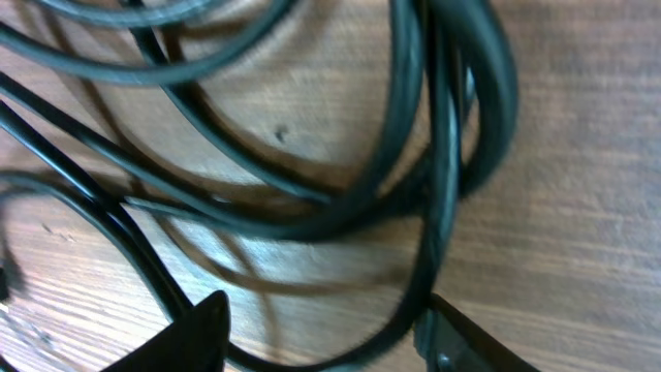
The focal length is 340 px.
Compute the depth of point [280, 79] in camera coordinates. 9.4 cm
Distance from camera to point [571, 225]: does it exceed 20 cm? Write 1 for yes and 0 for no. 0
Need depth of point [111, 266] from the camera. 14.8 cm
Who is nearer to the camera, point [98, 124] or point [378, 51]? point [378, 51]
